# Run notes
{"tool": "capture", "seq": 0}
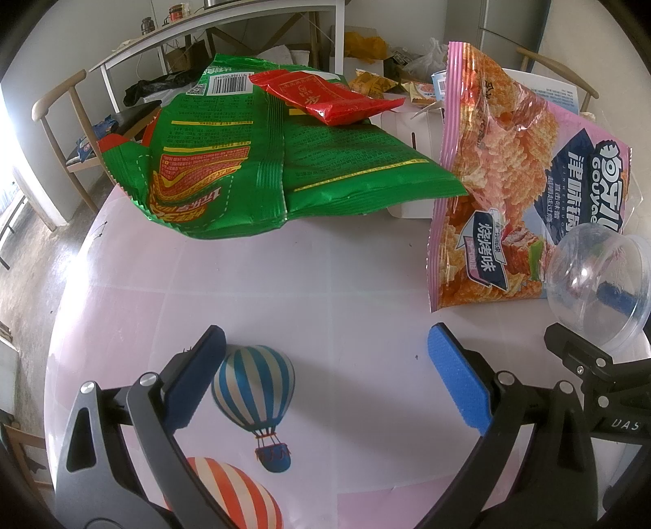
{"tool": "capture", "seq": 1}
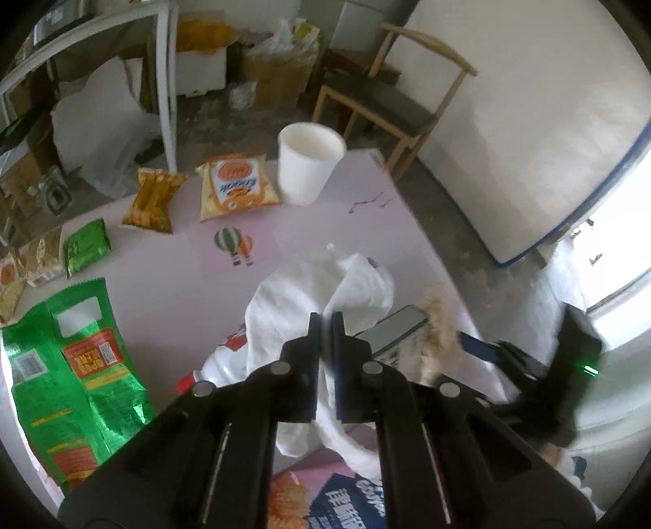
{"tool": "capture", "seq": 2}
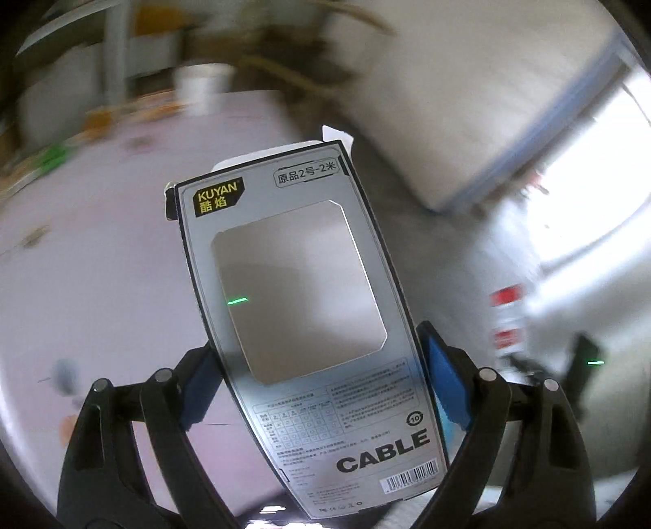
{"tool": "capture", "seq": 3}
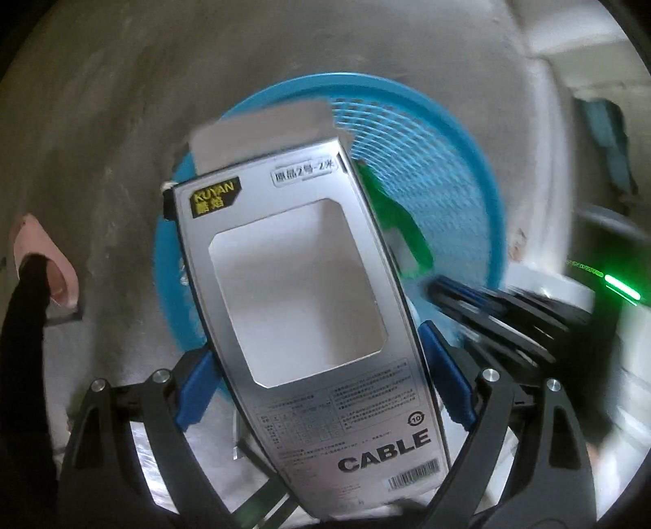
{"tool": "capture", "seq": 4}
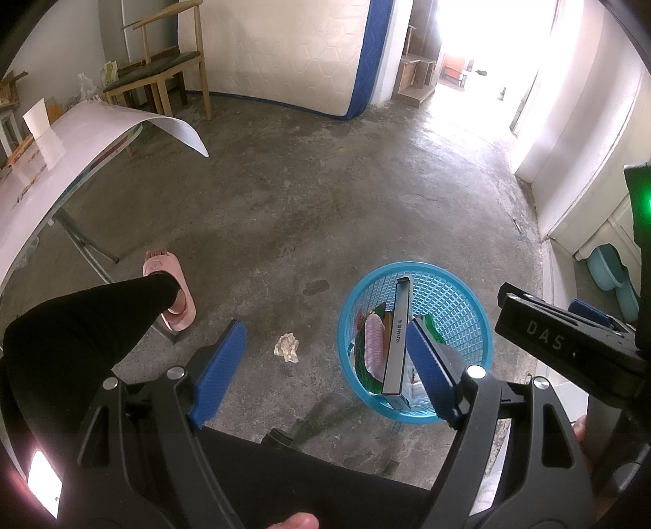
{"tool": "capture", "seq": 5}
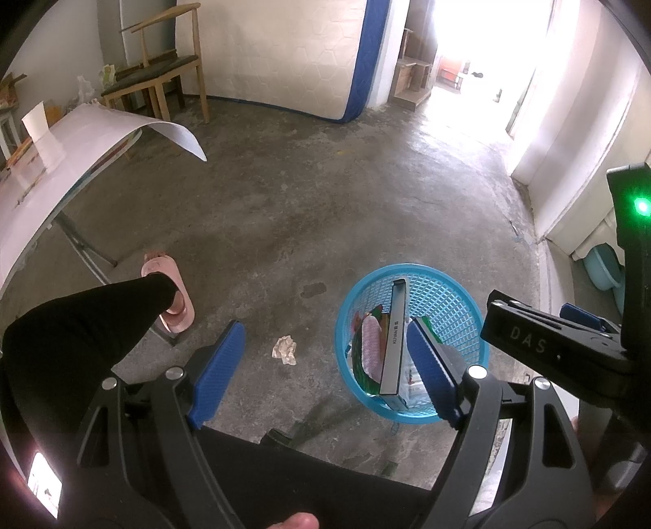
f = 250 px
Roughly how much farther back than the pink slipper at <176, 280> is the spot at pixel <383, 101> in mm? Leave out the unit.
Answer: 854
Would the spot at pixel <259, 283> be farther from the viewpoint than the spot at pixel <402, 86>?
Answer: Nope.
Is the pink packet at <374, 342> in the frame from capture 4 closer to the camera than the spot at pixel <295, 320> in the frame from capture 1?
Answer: Nope.
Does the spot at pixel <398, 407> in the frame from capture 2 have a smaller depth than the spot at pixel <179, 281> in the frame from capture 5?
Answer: Yep.
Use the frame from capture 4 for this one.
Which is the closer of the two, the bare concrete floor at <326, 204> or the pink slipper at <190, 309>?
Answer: pink slipper
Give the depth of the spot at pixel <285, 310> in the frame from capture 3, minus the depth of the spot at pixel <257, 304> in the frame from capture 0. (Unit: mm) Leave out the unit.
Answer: -50
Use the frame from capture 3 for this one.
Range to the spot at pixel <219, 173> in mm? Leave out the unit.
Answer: 96
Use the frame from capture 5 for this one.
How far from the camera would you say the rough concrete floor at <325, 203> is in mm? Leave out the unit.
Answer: 799
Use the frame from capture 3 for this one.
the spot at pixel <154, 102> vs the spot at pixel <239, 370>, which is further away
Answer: spot at pixel <154, 102>
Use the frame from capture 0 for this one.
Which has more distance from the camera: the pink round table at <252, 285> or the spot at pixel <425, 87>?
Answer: spot at pixel <425, 87>
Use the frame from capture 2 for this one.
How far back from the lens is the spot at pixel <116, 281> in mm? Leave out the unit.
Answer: 231
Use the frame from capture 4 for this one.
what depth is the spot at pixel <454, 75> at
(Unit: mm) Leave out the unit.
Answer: 2385
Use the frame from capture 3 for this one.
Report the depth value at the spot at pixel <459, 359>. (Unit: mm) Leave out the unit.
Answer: 81
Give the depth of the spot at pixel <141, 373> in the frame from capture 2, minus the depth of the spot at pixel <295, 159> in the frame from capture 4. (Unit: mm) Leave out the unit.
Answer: -714
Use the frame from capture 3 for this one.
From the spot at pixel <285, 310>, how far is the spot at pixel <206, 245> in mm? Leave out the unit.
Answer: 42
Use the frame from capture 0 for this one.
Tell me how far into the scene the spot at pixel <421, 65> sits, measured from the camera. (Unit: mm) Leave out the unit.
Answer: 1085
